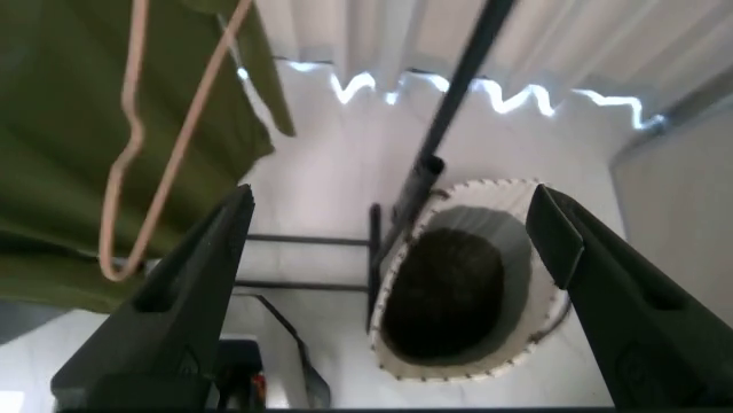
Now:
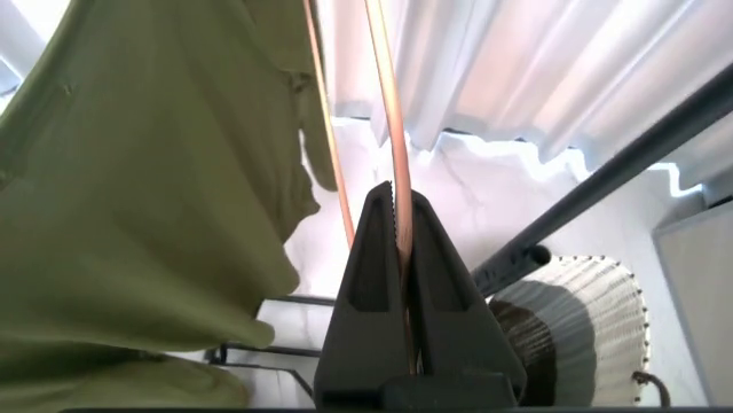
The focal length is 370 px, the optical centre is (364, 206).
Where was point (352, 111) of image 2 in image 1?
[313, 56]
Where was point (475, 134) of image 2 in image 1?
[438, 73]
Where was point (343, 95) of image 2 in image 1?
[303, 40]
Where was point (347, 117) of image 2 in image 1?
[310, 62]
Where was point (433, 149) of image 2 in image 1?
[397, 90]
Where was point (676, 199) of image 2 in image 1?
[637, 131]
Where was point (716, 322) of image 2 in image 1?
[656, 243]
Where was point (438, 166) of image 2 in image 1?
[403, 107]
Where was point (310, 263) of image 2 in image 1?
[280, 204]
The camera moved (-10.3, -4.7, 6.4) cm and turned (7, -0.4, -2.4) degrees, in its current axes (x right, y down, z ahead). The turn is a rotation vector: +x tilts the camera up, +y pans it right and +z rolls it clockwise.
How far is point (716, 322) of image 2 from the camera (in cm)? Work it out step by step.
Match in image 1: (656, 243)
Lens distortion: too large to triangulate
Estimated depth: about 108.3 cm
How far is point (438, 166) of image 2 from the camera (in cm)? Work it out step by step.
Match in image 1: (403, 107)
Lens distortion: small
Corrected for the turn = (403, 107) rotated by (-7, 0.4, 2.4) degrees = (408, 156)
Disparity in x = 408 - 438 = -30 px
Pixels from centre = 408 - 364 = 44 px
Depth = (focal length * move right - pixels from centre * move ahead) / disparity = (370 * (-10.3) - 44 * 6.4) / (-30) = (-3811 - 281.6) / (-30) = -4092.6 / (-30) = 136.4 cm
